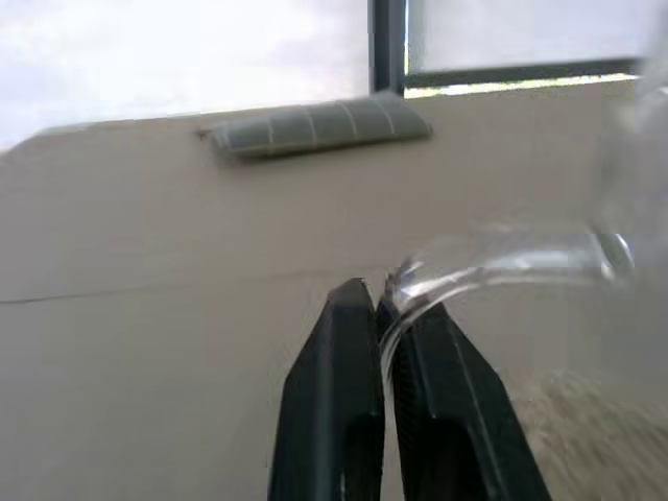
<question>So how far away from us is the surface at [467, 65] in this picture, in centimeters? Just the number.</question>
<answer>73.1</answer>
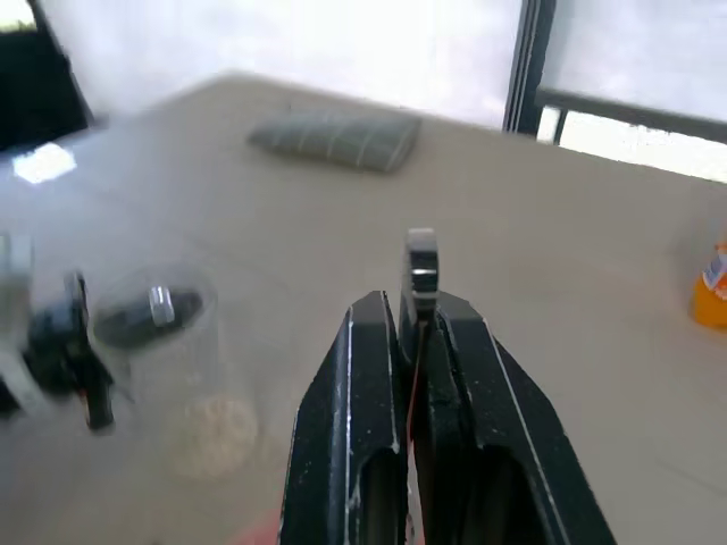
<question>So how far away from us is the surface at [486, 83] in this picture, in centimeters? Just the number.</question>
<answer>78.9</answer>
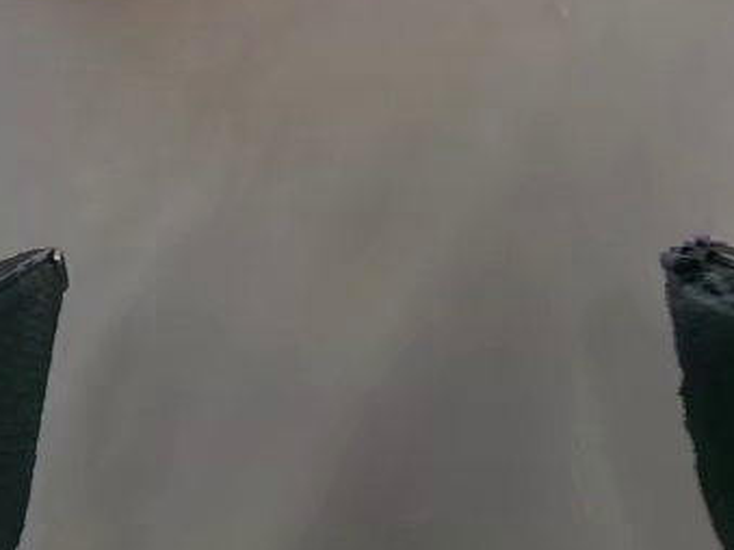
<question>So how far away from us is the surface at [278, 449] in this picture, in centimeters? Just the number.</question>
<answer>11.3</answer>
